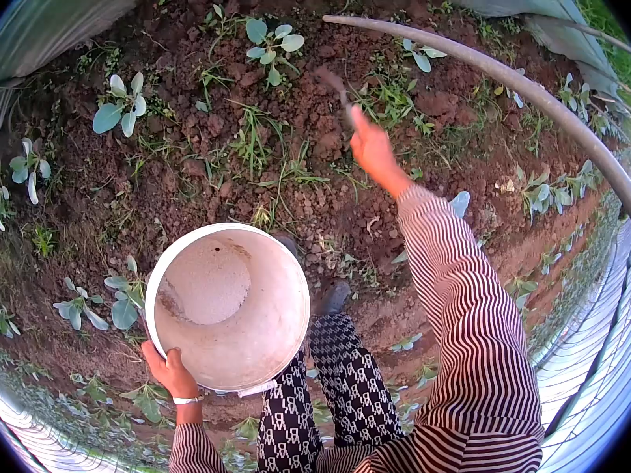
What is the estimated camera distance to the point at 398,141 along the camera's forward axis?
71.3cm

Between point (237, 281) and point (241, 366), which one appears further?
point (237, 281)

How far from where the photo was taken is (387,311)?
3.340 ft

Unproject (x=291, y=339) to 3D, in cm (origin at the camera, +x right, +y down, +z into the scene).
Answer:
(-4.8, 21.5, 47.0)

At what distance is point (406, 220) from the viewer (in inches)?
14.86

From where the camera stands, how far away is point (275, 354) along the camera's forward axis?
1.507 feet

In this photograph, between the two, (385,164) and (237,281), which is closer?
(385,164)

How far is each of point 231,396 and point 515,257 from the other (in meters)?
1.884

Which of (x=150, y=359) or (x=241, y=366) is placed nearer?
(x=150, y=359)

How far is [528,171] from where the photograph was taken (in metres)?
0.818

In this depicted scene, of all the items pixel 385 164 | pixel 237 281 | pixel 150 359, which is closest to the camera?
pixel 150 359

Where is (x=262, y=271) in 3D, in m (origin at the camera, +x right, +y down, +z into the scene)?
(-0.129, 0.086, 0.577)

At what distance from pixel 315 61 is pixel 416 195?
1.443 feet

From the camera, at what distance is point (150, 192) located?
59.0cm

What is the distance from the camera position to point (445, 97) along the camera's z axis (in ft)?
1.952

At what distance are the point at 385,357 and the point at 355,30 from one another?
154.8 cm

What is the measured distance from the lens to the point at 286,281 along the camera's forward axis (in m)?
0.510

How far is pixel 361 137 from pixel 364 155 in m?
0.036

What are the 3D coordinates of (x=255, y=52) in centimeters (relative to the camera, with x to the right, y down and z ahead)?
(-12.3, -38.3, 38.4)

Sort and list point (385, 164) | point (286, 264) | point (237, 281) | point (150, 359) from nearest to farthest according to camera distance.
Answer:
point (150, 359), point (385, 164), point (286, 264), point (237, 281)

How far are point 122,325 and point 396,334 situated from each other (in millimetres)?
1142

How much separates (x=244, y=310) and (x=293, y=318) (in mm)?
204

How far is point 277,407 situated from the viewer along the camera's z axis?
349 millimetres
